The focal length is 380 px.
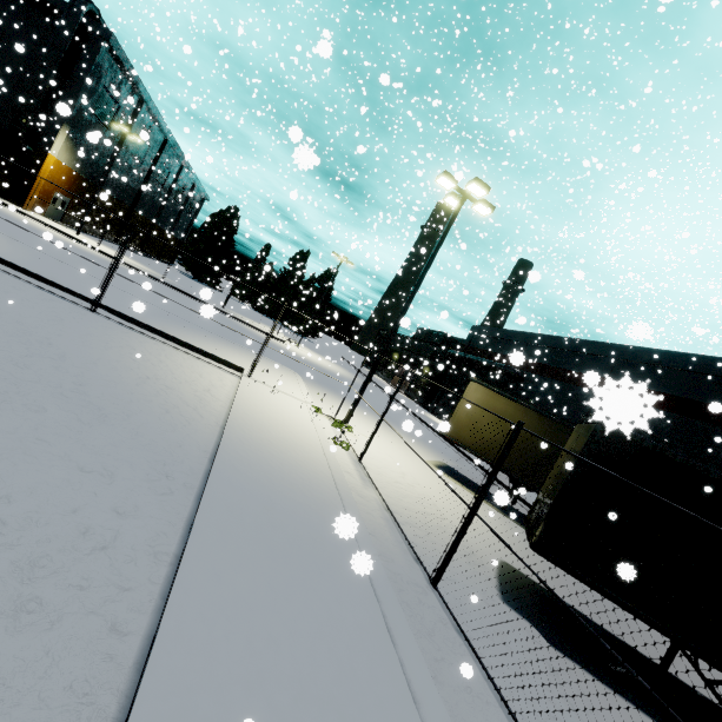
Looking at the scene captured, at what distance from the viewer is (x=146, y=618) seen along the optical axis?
3.28 meters

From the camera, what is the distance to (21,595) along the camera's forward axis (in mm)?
2981

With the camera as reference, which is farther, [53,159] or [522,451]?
[53,159]

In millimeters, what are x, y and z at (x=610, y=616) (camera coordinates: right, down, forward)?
(6300, 6446, 9380)

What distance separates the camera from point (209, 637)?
3221mm

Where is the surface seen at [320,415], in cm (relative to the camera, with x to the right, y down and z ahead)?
(-149, 205, 1420)

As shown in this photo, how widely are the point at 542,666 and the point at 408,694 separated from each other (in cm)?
329

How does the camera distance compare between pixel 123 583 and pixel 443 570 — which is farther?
pixel 443 570

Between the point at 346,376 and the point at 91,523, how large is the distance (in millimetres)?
31814

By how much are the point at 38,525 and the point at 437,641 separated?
4.79m

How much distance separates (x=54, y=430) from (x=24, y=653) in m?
3.38

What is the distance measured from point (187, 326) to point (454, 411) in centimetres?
1237

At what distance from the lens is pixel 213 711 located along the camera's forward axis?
2696 millimetres

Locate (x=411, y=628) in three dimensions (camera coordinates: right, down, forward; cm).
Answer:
(67, 351, 491)

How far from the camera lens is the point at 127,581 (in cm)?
353

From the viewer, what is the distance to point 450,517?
10554 millimetres

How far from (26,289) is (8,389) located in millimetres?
7280

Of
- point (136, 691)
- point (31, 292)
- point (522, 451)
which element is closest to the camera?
point (136, 691)

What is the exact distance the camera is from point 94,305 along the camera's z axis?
13.1 metres

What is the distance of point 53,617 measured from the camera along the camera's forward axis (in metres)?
2.94

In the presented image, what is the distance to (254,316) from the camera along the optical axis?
167 ft

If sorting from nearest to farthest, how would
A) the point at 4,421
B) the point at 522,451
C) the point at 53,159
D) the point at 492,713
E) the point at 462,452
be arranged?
1. the point at 492,713
2. the point at 4,421
3. the point at 522,451
4. the point at 462,452
5. the point at 53,159

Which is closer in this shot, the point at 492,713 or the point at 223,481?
the point at 492,713
